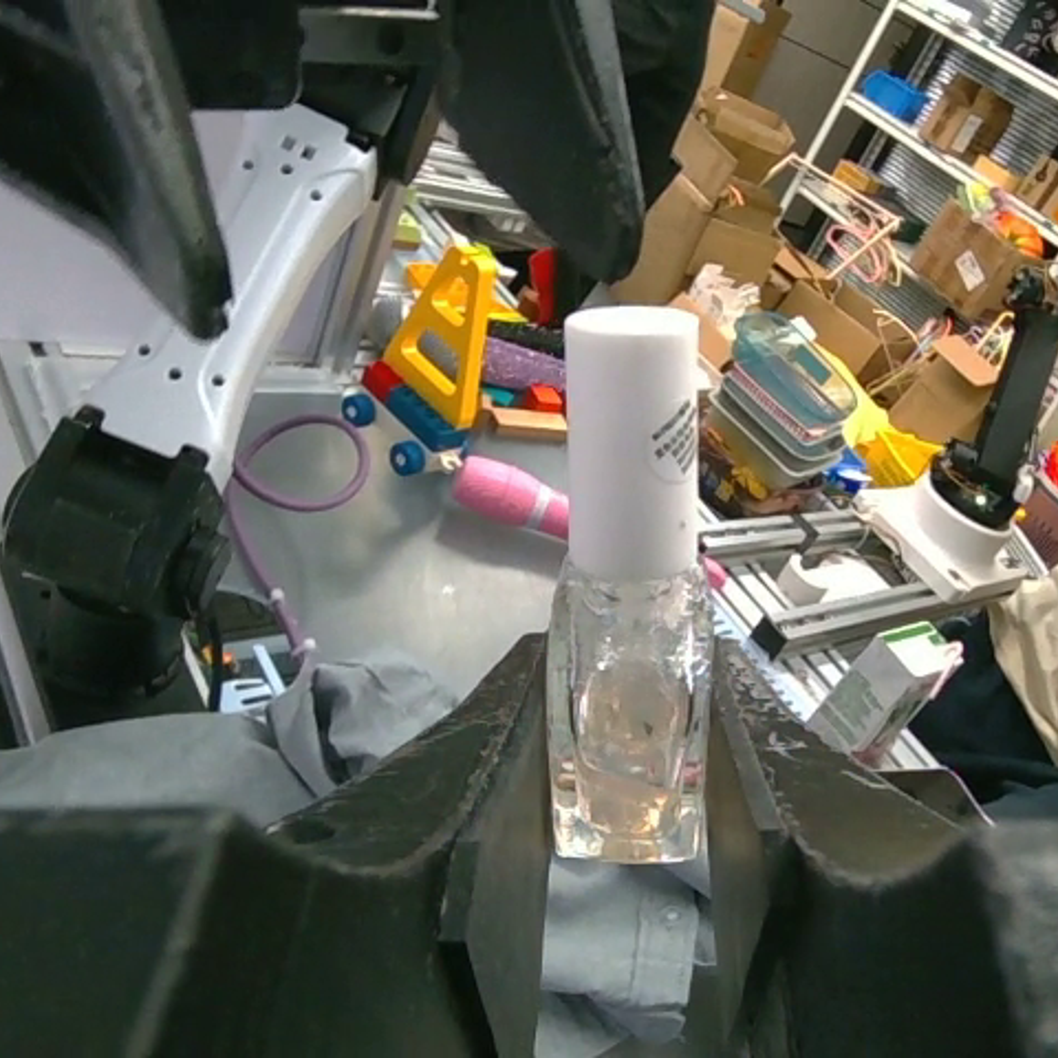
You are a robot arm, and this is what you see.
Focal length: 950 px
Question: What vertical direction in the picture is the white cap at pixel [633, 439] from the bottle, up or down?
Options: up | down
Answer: up

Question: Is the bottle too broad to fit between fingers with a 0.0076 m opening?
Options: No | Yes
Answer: Yes

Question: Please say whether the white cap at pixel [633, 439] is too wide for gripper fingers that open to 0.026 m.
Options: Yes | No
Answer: No

